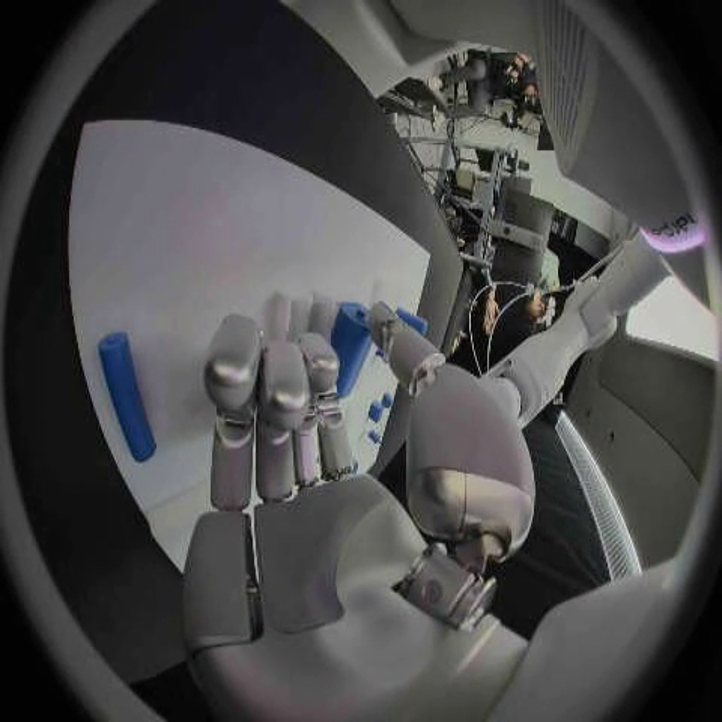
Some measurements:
Input: Given point <444, 306> and point <241, 262>, return the one farther from the camera. Tell me briefly.
Output: Point <444, 306>, it's more distant.
Input: What is the distance between the camera and point <337, 205>? (in mm) Tell me briefly.
Output: Its depth is about 135 millimetres.
Input: In this photo, does point <263, 173> lie less than 190 millimetres from the point the shot was taken from? (yes/no)
Output: Yes.
Input: What depth does the camera see point <378, 179> at? (in mm) Tell me briefly.
Output: 161 millimetres from the camera.
Input: Not the pixel distance, the real one: how far is point <212, 277> from point <337, 205>? (in mm) Tell me briefly.
Output: ~97 millimetres
Input: Which is the closer of the two, point <436, 303> or point <212, 277>? Tell me briefly.
Output: I'd say point <212, 277>.
